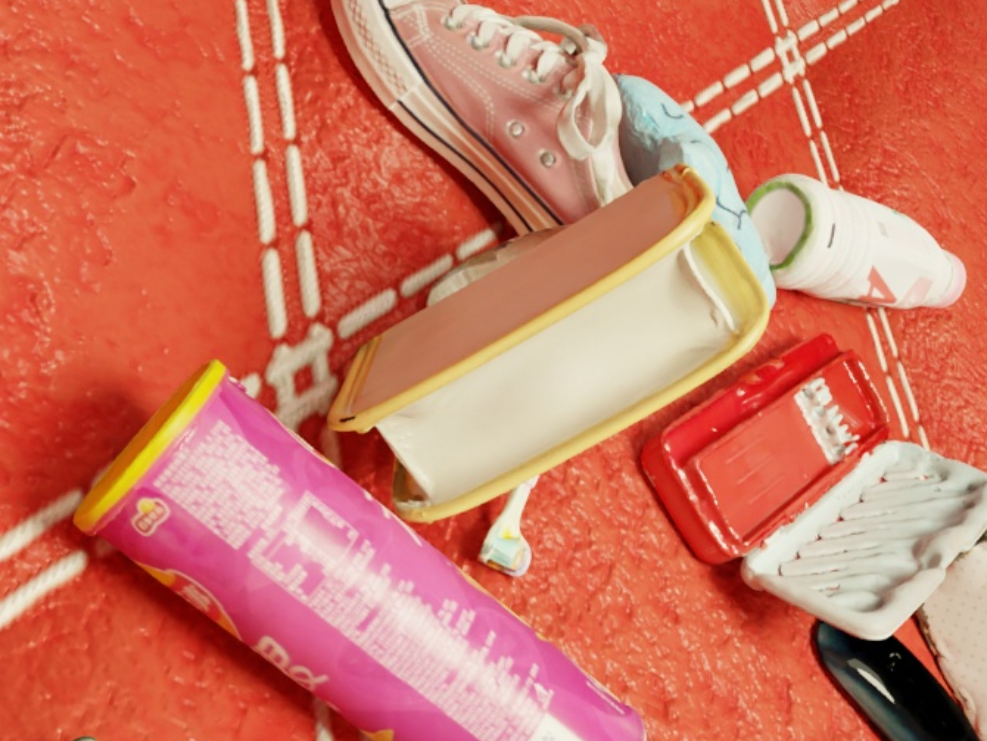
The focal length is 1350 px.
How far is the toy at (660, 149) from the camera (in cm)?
73.4
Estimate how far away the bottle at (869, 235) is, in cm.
85.7
